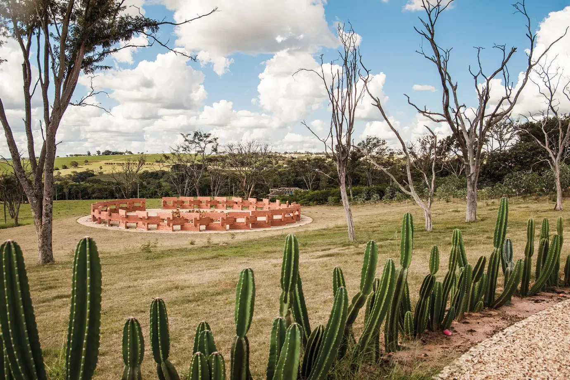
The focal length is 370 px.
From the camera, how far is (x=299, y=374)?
268 centimetres

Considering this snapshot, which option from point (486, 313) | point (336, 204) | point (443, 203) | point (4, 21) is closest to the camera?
point (486, 313)

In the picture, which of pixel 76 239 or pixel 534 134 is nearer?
pixel 76 239

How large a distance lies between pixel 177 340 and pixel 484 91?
11.6 m

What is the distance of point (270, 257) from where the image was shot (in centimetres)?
883

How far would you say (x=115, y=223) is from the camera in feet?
62.3

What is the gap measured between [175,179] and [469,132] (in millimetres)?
34770

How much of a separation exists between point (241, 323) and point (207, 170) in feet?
119

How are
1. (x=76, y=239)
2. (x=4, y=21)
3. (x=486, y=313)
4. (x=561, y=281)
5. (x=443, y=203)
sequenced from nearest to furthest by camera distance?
(x=486, y=313) → (x=561, y=281) → (x=4, y=21) → (x=76, y=239) → (x=443, y=203)

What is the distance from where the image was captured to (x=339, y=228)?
47.6ft

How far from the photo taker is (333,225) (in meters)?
16.3

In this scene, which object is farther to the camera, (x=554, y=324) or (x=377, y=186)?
(x=377, y=186)

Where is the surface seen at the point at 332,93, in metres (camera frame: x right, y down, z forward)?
(1.34, -2.74, 10.50)

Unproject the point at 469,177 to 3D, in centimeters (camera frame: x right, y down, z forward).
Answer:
(572, -39, 1149)

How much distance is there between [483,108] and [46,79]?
40.4 feet

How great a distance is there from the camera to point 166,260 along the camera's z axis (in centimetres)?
929

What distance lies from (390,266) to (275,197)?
29.1 m

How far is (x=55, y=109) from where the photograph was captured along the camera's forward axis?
9367mm

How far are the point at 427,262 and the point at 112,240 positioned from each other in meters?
11.9

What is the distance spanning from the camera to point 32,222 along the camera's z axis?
863 inches

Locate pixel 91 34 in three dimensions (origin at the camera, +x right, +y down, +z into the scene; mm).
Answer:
(-5285, -4256, 10156)

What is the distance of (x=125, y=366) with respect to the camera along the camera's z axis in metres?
2.01

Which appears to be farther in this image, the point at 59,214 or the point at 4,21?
the point at 59,214
